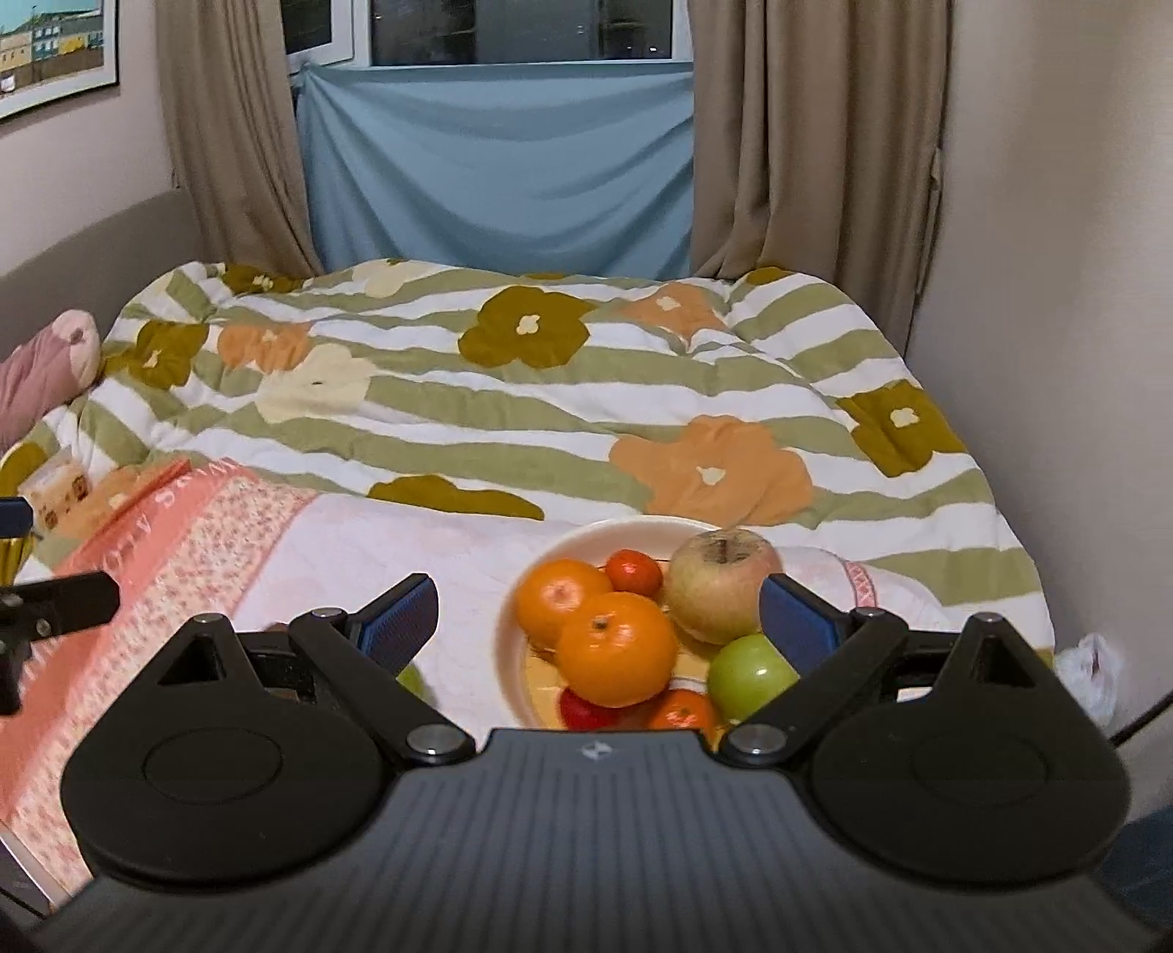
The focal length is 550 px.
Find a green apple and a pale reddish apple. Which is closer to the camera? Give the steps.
Green apple: at (751, 673), depth ≈ 25.7 cm
Pale reddish apple: at (715, 577), depth ≈ 29.5 cm
Depths: 25.7 < 29.5
Closer to the camera: green apple
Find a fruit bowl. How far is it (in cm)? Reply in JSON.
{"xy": [531, 683], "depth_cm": 30.2}
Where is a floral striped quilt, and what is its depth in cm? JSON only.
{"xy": [755, 402], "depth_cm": 82.3}
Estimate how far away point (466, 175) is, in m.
1.350
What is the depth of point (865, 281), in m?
1.257
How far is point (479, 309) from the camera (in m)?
1.056
